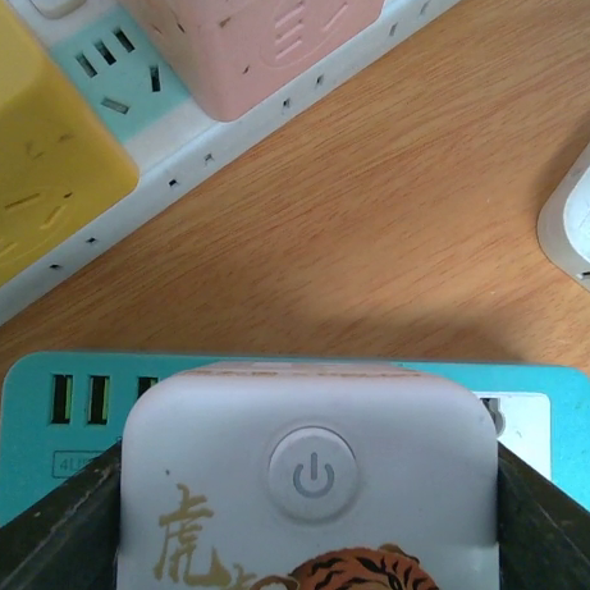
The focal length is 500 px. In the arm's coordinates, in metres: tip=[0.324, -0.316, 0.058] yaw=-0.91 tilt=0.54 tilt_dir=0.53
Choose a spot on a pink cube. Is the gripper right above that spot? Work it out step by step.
Pink cube: at (236, 42)
Spot straight below the gripper: (310, 469)
Gap right in the picture ~ -0.016 m
Gap up in the picture ~ 0.088 m
Picture right, in the arm's axes = (cos(yaw), sin(yaw)) = (cos(-0.91), sin(-0.91)) = (0.614, -0.790)
Picture up, in the arm's axes = (-sin(yaw), cos(yaw)) = (0.790, 0.614)
Move = gap right * picture right + gap up * picture up = -0.016 * (0.614, -0.790) + 0.088 * (0.790, 0.614) = (0.060, 0.067) m
New position = tip + move = (0.324, -0.316) + (0.060, 0.067) = (0.384, -0.249) m
Length of the move = sqrt(0.060**2 + 0.067**2) = 0.090 m
Lined up (within 0.02 m)? 0.090 >= 0.02, so no
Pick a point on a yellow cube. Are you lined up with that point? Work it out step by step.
Yellow cube: at (10, 164)
Spot straight below the gripper: (310, 469)
Gap right in the picture ~ -0.055 m
Gap up in the picture ~ 0.056 m
Picture right, in the arm's axes = (cos(yaw), sin(yaw)) = (cos(-0.91), sin(-0.91)) = (0.614, -0.790)
Picture up, in the arm's axes = (-sin(yaw), cos(yaw)) = (0.790, 0.614)
Move = gap right * picture right + gap up * picture up = -0.055 * (0.614, -0.790) + 0.056 * (0.790, 0.614) = (0.010, 0.078) m
New position = tip + move = (0.324, -0.316) + (0.010, 0.078) = (0.334, -0.238) m
Length of the move = sqrt(0.010**2 + 0.078**2) = 0.079 m
Lined up (within 0.02 m)? 0.079 >= 0.02, so no
